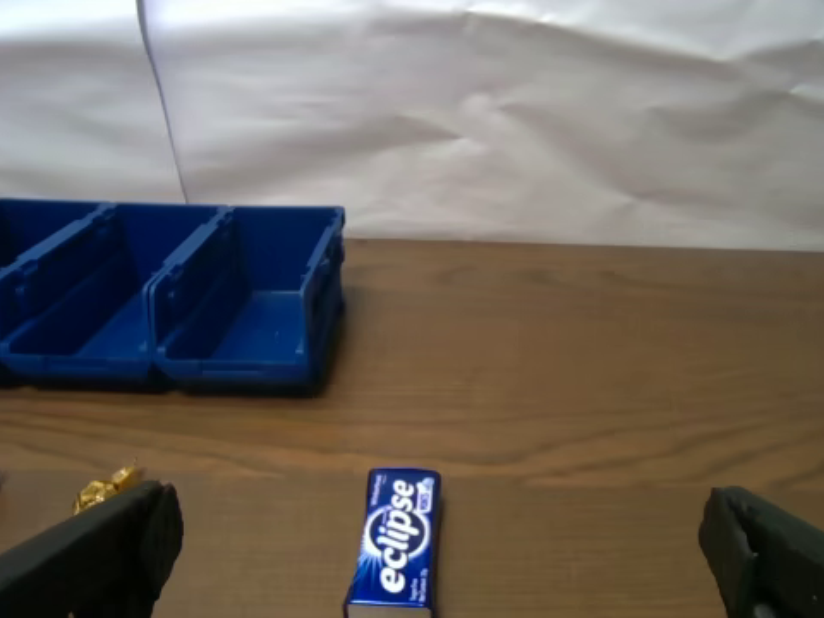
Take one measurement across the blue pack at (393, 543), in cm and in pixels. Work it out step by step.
Actual span ≈ 3.3 cm
Opposite edges: (362, 541), (435, 546)
Apparent span = √((435 − 362)² + (546 − 541)²) = 73 px
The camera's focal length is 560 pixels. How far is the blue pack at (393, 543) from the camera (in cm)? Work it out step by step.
Distance from the camera = focal length × actual span / apparent span = 560 × 3.3 / 73 = 25.3 cm
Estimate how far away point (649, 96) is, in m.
0.528
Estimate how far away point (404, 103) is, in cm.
53.1
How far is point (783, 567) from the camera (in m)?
0.078
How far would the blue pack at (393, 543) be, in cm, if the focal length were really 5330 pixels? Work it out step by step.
Distance from the camera = focal length × actual span / apparent span = 5330 × 3.3 / 73 = 240.9 cm
